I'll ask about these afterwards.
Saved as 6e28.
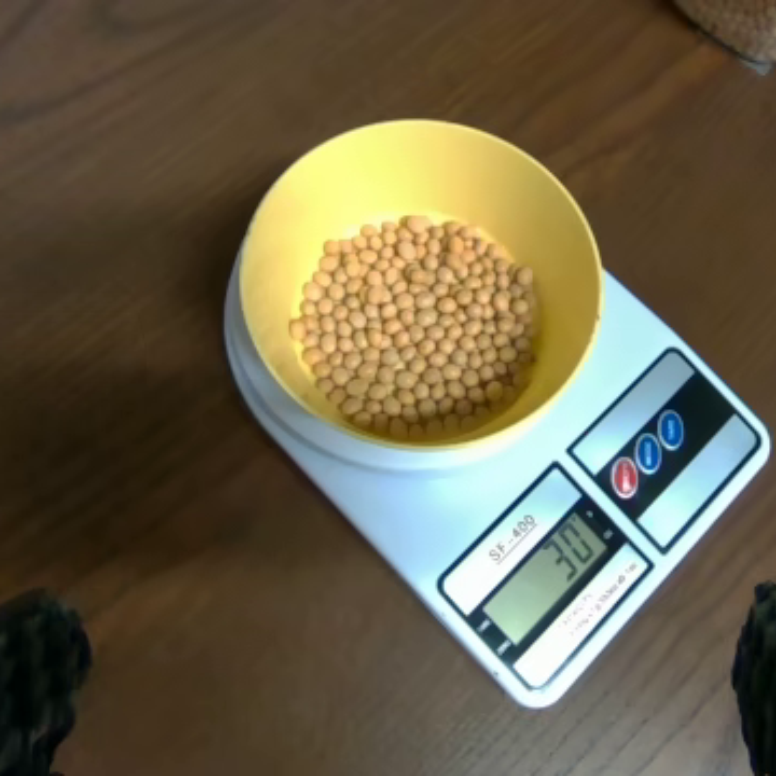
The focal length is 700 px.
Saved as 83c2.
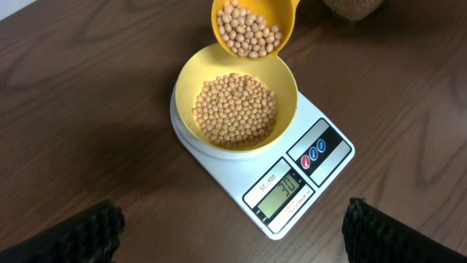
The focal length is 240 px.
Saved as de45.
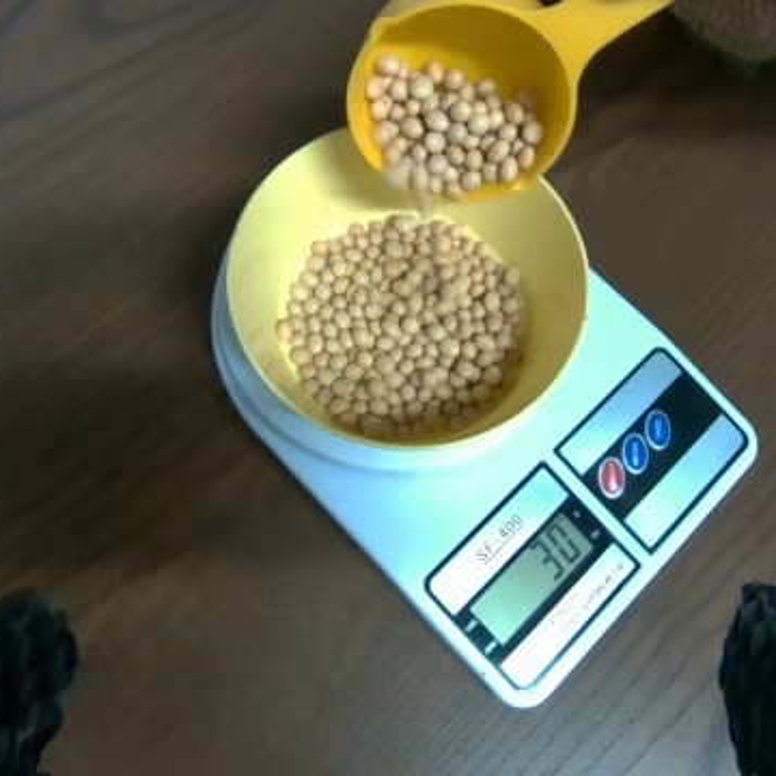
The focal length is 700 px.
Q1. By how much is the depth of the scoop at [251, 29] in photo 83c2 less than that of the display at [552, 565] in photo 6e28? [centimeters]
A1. 6.6 centimeters

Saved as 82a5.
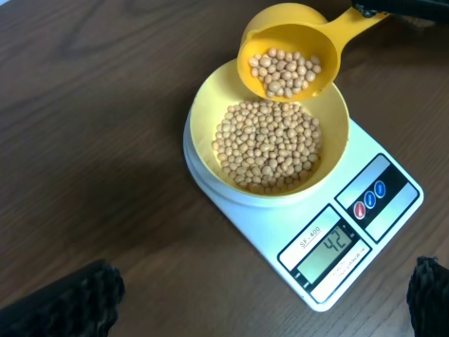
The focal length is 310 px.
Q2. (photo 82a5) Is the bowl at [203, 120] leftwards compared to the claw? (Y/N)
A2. Y

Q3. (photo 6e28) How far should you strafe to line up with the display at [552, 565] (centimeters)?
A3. right: 5.2 centimeters

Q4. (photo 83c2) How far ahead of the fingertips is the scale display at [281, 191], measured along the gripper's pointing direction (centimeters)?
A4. 13.9 centimeters

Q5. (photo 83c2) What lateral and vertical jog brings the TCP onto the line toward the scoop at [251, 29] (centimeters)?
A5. right: 1.4 centimeters and up: 6.2 centimeters

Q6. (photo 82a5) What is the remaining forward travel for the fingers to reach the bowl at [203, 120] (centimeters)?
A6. 17.1 centimeters

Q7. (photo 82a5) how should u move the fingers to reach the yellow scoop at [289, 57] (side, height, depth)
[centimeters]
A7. right: 1.4 centimeters, up: 5.1 centimeters and forward: 14.1 centimeters

